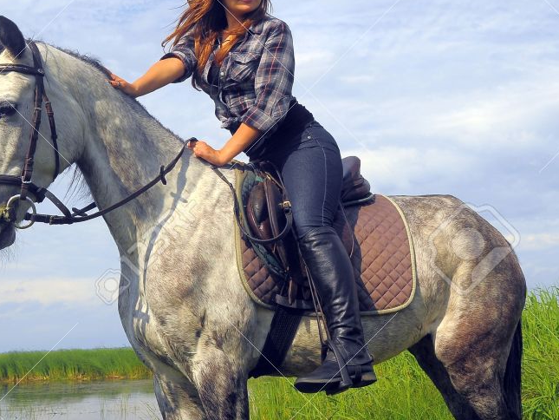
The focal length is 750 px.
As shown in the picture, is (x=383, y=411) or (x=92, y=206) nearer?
(x=92, y=206)

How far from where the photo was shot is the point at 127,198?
13.4 ft

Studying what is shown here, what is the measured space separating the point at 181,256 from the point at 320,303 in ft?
2.71

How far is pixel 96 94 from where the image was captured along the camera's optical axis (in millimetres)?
4172

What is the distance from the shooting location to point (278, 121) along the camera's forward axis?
4247 millimetres

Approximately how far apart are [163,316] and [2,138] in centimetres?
120

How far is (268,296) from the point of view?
13.6 ft

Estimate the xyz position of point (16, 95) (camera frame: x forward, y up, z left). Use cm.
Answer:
(375, 56, 129)

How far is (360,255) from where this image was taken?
179 inches

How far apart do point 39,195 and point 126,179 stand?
50cm

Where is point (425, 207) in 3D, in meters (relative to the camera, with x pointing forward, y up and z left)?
(5.02, 0.02, -0.98)

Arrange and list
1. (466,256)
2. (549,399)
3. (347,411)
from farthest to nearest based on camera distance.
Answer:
(347,411) > (549,399) > (466,256)

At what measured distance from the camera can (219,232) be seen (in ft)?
13.6

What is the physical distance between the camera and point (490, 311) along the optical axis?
15.7 ft

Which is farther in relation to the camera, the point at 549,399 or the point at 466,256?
the point at 549,399

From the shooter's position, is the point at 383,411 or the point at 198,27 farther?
the point at 383,411

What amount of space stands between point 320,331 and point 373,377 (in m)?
0.40

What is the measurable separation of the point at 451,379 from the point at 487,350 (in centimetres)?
30

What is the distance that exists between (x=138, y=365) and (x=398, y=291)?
2036cm

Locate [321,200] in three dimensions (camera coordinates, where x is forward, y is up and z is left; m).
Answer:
(4.28, 0.06, -0.24)

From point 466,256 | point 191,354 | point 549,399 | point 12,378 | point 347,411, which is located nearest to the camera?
point 191,354

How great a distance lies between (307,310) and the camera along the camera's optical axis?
4.30m

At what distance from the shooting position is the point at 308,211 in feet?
13.8
